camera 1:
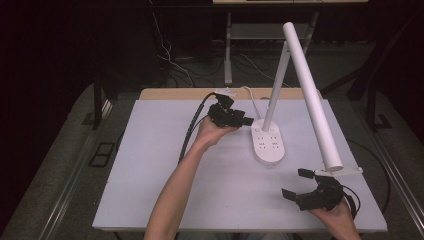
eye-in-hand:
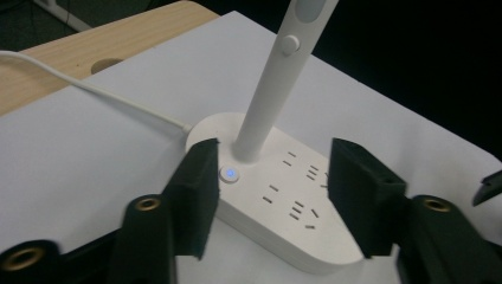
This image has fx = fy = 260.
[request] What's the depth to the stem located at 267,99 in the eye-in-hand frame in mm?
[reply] 169
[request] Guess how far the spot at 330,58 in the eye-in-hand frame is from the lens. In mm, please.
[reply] 515
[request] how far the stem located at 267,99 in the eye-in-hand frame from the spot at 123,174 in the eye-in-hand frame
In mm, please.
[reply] 138
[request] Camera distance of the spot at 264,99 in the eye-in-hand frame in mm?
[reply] 170
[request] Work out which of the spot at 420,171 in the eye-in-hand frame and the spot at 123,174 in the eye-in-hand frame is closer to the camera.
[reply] spot at 123,174 in the eye-in-hand frame
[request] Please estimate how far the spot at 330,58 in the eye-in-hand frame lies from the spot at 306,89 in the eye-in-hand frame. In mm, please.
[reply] 193
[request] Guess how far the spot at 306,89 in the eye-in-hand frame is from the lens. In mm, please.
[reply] 367
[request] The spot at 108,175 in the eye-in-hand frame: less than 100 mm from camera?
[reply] no
